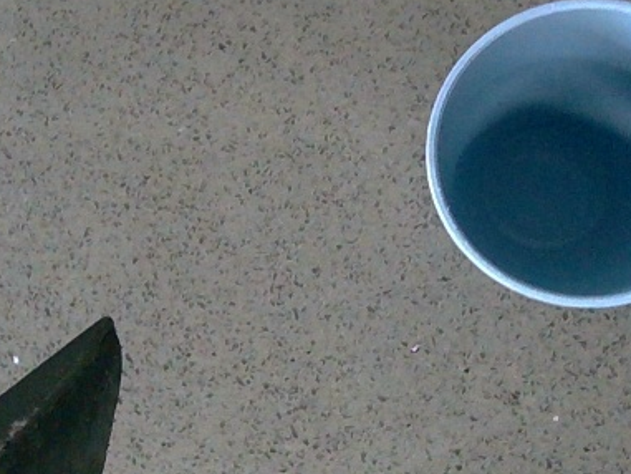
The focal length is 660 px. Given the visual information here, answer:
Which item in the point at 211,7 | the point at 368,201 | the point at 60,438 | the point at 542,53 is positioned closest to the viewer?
the point at 60,438

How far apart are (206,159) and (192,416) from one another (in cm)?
11.3

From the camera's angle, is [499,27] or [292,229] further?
[292,229]

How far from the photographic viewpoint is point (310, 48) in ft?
0.948

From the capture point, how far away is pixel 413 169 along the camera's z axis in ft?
0.903

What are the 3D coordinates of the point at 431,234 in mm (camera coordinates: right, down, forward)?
(48, -1, 271)

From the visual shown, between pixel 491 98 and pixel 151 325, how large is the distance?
0.179 meters

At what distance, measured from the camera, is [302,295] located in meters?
0.283

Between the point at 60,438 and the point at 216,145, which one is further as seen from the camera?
the point at 216,145

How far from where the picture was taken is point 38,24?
326 mm

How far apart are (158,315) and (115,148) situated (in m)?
0.081

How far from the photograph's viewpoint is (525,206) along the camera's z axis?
0.261 metres

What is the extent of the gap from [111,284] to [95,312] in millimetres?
15

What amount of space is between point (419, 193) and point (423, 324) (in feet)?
0.176

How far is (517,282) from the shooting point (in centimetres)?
16.2

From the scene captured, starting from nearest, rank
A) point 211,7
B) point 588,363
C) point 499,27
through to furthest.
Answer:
point 499,27, point 588,363, point 211,7

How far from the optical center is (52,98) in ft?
1.052

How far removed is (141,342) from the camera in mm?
300

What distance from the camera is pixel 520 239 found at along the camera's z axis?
0.851 ft

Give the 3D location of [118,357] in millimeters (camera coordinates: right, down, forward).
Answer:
(-30, 18, 103)

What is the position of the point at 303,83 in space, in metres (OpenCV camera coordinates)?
(-0.005, -0.068, 0.289)

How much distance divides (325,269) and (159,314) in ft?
0.258

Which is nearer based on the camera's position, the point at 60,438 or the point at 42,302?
the point at 60,438
